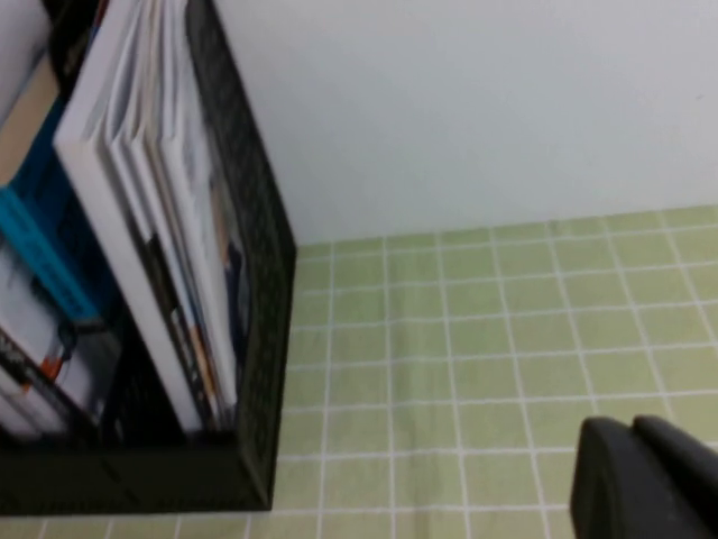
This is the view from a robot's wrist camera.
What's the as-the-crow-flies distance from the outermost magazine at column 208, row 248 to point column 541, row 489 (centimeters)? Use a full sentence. distance from the outermost magazine at column 208, row 248 to point column 541, row 489 is roughly 27.2 cm
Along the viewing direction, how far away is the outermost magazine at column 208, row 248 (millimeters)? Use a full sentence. In this image, the depth of the outermost magazine at column 208, row 248 is roughly 362 mm.
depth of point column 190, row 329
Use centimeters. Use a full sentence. Point column 190, row 329 has a depth from the camera of 36.0 cm.
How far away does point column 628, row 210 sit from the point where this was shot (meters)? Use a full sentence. Point column 628, row 210 sits 0.620 m from the camera.
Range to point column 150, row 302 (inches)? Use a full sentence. The camera sees point column 150, row 302 at a depth of 13.1 in.
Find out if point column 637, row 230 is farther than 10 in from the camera Yep
